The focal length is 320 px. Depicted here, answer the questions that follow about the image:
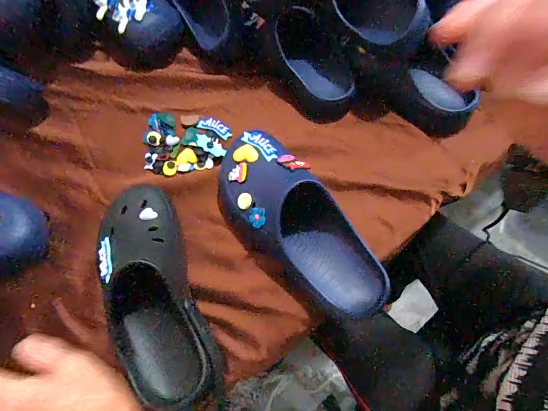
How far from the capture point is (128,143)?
0.54 meters

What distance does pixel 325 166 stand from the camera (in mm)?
479

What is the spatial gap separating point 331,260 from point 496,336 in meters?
0.25

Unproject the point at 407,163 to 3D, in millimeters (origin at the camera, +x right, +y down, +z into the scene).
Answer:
(198, -62, 465)

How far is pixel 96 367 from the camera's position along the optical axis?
10.87 inches

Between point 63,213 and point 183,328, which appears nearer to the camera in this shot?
point 183,328

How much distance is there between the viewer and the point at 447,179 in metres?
0.44

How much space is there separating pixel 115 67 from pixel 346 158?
434mm

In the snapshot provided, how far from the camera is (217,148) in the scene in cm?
50.4

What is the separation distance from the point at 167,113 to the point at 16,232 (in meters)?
0.27

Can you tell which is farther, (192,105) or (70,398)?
(192,105)

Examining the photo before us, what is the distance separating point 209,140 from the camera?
20.33 inches

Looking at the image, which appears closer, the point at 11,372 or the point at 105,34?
the point at 11,372

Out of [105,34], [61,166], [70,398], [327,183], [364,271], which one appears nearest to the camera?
[70,398]

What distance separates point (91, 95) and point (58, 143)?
0.10 metres

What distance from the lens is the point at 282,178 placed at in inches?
15.82

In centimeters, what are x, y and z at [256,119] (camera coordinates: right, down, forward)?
(-2.4, -13.4, 52.5)

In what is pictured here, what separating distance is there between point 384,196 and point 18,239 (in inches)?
19.40

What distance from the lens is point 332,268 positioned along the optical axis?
38.6 cm

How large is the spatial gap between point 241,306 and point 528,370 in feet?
1.00

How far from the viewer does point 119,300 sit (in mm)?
397

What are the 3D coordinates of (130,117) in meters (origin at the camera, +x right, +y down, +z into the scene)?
(-0.233, -0.143, 0.567)

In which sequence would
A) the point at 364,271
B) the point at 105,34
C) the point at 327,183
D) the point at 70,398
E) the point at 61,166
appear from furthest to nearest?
the point at 105,34
the point at 61,166
the point at 327,183
the point at 364,271
the point at 70,398
